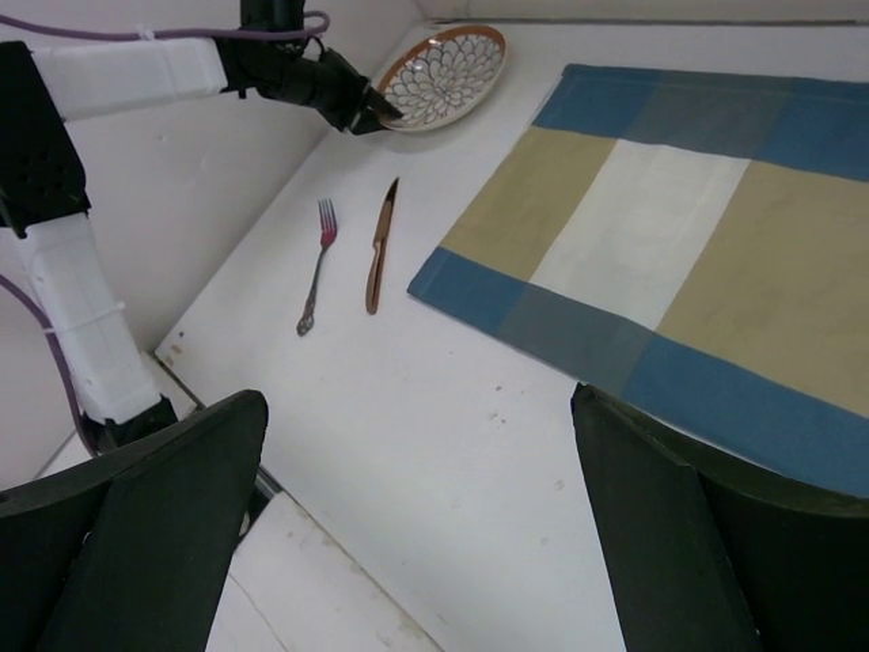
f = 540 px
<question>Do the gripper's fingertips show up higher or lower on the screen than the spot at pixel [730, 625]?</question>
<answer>higher</answer>
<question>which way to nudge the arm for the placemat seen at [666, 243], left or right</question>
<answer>right</answer>
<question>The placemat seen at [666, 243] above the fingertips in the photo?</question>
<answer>yes</answer>
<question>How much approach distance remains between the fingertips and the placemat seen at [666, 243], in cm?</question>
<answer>29.6 centimeters</answer>
